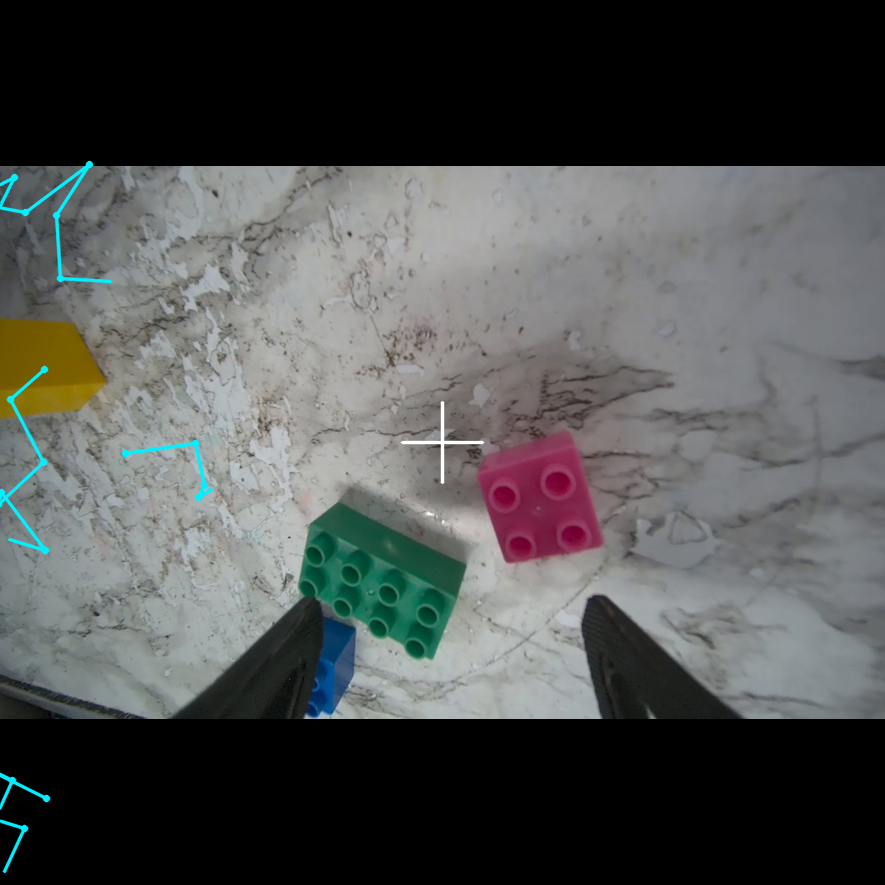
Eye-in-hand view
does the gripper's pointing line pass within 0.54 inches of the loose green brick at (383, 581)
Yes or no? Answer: no
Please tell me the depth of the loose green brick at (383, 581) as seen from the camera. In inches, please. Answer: It's about 4.5 inches away.
